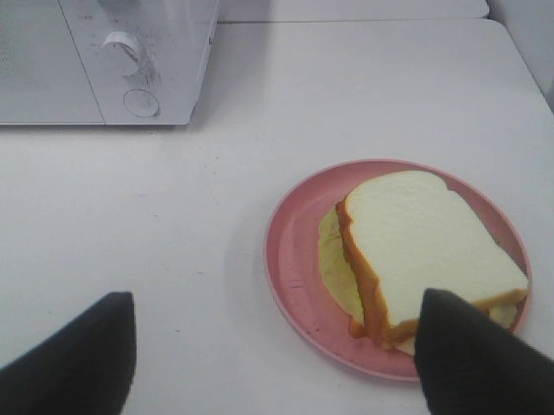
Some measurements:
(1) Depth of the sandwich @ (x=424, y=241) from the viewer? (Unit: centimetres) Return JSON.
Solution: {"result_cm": 37.9}
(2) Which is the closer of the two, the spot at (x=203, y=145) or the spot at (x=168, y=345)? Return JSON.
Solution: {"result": "spot at (x=168, y=345)"}
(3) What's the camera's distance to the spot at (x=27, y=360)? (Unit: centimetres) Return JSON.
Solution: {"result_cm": 8.6}
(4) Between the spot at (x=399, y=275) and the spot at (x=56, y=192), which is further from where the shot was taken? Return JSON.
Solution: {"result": "spot at (x=56, y=192)"}
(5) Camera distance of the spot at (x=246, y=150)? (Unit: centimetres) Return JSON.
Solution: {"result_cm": 53.2}
